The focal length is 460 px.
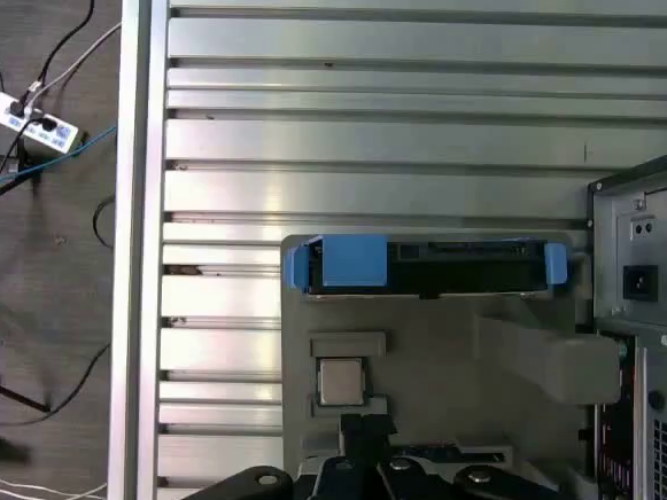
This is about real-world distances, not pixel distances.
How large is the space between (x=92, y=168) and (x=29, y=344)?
0.492 m

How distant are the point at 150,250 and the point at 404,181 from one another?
20.0 centimetres

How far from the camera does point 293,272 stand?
0.181 m

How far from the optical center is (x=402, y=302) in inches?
13.12

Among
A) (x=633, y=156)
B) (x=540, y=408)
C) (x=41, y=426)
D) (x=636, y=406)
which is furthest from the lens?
(x=41, y=426)

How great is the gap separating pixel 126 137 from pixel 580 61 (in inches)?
14.04

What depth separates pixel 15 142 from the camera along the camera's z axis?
3.794 ft

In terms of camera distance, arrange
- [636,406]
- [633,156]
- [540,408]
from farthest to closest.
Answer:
[633,156] > [540,408] > [636,406]

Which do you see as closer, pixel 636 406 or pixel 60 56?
pixel 636 406

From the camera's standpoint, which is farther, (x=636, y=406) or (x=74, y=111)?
(x=74, y=111)

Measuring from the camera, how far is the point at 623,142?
35.1 cm

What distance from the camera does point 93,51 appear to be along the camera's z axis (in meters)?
1.230

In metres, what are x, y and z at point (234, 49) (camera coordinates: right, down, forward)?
(-0.077, -0.155, 0.356)

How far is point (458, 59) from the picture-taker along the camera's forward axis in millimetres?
355

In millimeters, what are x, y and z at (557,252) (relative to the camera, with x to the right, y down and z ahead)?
(89, 1, 180)

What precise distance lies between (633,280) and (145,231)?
1.160ft

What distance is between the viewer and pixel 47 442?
116.2cm

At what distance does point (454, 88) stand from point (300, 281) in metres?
0.246

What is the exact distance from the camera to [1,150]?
45.38 inches

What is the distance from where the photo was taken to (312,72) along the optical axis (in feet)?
1.165

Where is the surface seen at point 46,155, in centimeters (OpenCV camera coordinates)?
(-75.4, -24.9, 119.2)

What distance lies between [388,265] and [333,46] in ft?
0.776

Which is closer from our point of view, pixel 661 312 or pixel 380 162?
pixel 661 312
